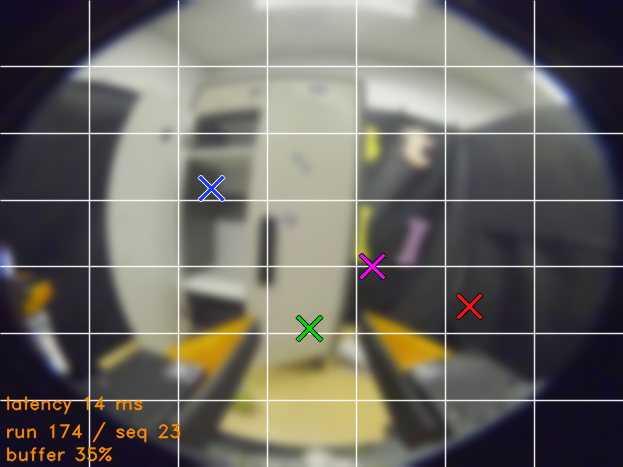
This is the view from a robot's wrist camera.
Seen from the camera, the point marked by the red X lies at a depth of 846 millimetres.
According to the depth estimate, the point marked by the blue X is 679 millimetres from the camera.
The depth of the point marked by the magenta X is 1040 millimetres.
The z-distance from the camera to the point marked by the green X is 525 millimetres.
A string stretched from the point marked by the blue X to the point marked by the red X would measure 1419 millimetres.
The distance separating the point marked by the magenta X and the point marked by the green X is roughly 615 millimetres.
